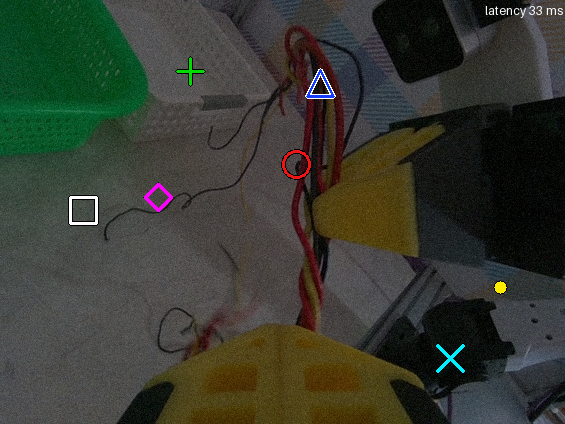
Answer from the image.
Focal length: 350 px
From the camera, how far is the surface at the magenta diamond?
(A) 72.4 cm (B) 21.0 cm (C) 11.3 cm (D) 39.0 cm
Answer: (D) 39.0 cm
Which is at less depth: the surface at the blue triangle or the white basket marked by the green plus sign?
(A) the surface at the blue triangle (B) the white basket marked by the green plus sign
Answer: (A) the surface at the blue triangle
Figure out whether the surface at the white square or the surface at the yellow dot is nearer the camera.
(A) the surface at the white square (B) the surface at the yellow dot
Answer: (A) the surface at the white square
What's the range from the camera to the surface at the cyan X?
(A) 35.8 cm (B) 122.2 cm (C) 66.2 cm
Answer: (A) 35.8 cm
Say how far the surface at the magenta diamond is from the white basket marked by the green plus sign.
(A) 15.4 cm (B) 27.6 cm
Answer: (B) 27.6 cm
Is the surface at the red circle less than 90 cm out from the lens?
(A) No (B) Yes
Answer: (B) Yes
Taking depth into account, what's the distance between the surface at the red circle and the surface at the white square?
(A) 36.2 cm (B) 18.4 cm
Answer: (A) 36.2 cm
